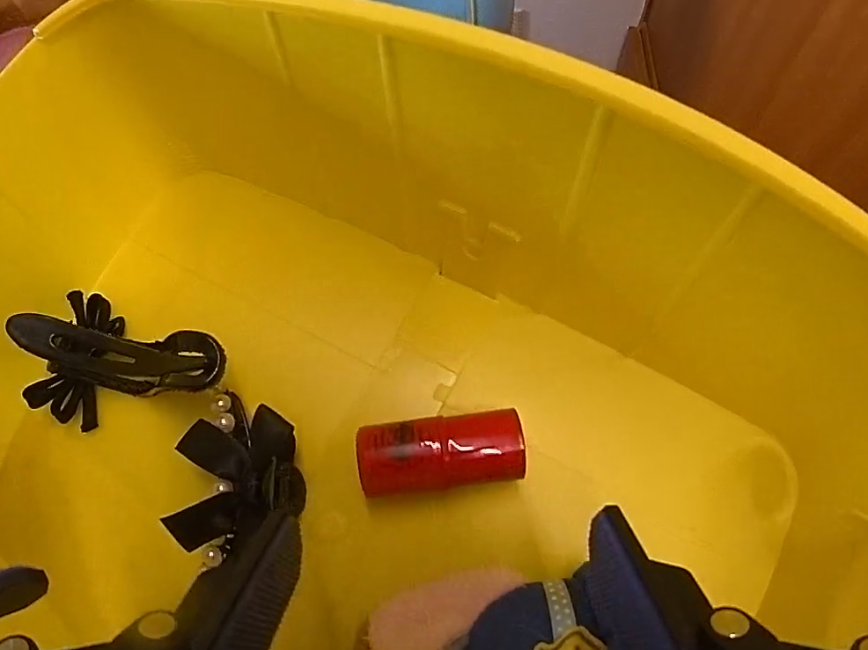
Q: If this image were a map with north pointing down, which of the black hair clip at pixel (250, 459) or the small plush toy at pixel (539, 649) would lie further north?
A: The small plush toy
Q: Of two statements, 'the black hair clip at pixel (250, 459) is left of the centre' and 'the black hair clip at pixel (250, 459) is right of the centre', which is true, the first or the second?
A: The first
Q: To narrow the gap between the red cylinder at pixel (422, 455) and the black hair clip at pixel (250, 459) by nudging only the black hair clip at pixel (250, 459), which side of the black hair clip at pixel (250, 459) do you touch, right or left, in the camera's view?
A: Left
